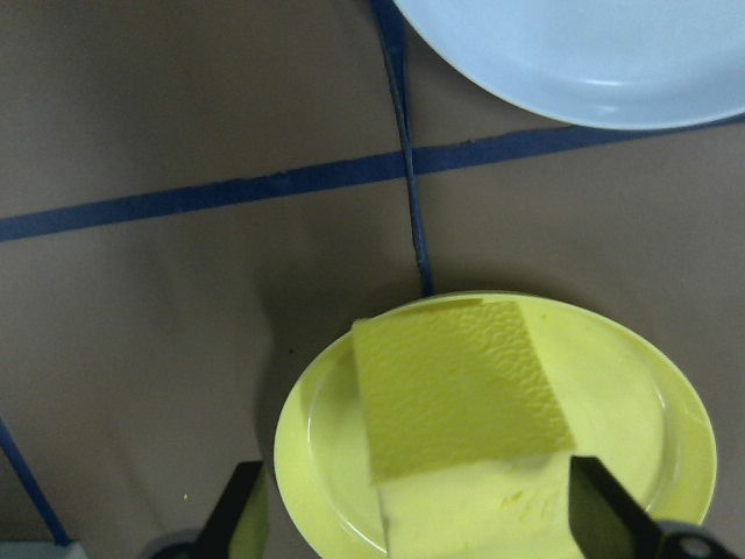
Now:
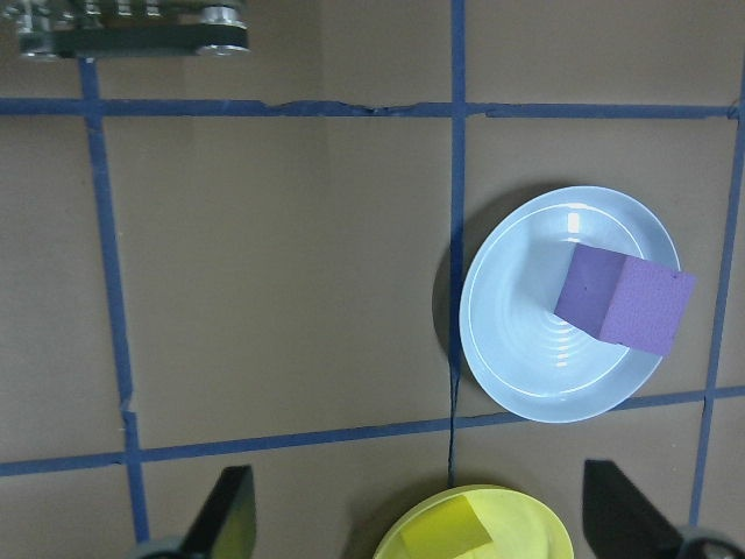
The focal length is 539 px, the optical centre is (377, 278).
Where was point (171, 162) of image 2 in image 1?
out of view
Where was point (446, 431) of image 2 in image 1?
[402, 178]
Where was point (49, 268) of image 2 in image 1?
out of view
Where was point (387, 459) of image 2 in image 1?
[296, 240]
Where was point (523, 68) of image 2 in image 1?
out of view
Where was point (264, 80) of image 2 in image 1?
out of view
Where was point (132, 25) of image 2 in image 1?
out of view
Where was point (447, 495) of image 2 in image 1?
[415, 304]
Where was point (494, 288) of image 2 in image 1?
out of view
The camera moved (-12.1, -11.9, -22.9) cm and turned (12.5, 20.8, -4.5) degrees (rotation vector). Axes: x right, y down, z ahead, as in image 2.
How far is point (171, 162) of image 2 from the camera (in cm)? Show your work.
Same point in image 1: out of view, so can't triangulate
Depth by eye ≈ 35.1 cm
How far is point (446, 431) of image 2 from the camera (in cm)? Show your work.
Same point in image 1: (402, 178)
Lens distortion: small
Without the rotation = (402, 178) rotated by (-12.5, -20.8, 4.5) degrees = (205, 290)
Disparity in x = 205 - 446 = -241 px
Pixels from centre = 205 - 377 = -172 px
Depth = (focal length * move right - pixels from centre * move ahead) / disparity = (539 * (-12.1) - (-172) * (-22.9)) / (-241) = (-6521.9 - 3938.8) / (-241) = -10460.7 / (-241) = 43.4 cm
